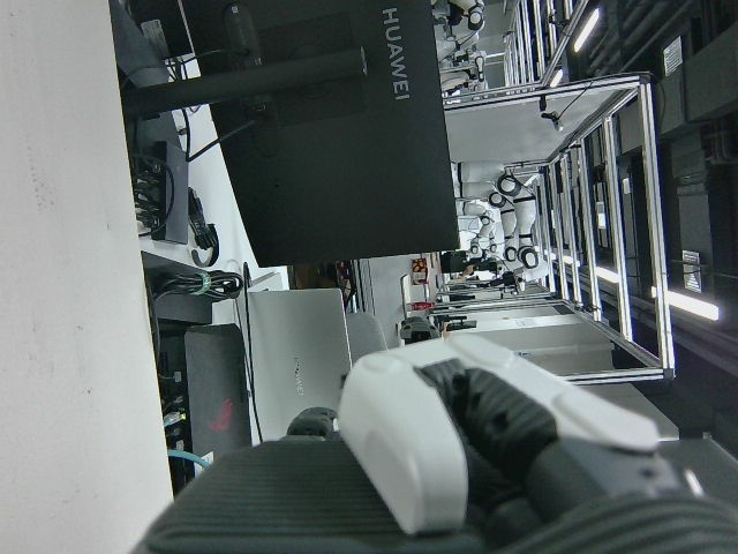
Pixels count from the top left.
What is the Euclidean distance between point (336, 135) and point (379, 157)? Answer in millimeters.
68 mm
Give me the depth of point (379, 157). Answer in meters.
0.733 m
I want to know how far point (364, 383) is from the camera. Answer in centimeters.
9.9 cm
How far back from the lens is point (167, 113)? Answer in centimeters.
80.4 cm
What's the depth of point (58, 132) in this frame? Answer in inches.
19.3 in
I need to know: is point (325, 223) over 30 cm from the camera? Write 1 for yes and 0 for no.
1
